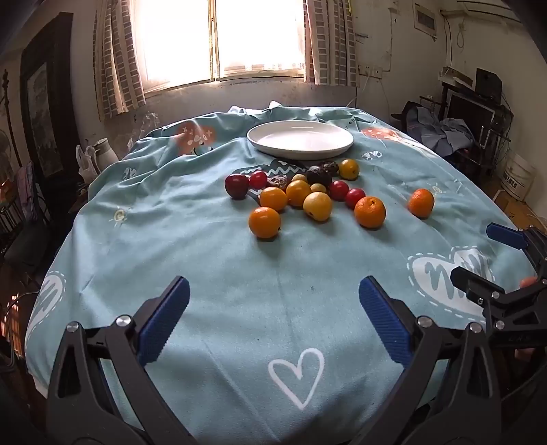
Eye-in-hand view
* **the spot at (299, 299) depth from viewpoint:** 190 mm
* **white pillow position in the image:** not in this picture
* **the yellow plum seen at (317, 206)–the spot at (267, 214) distance:** 68 mm
* **empty white plate pixel:** (300, 140)
* **the spot at (157, 186) z-depth:** 359 mm
* **light blue tablecloth pixel:** (212, 274)
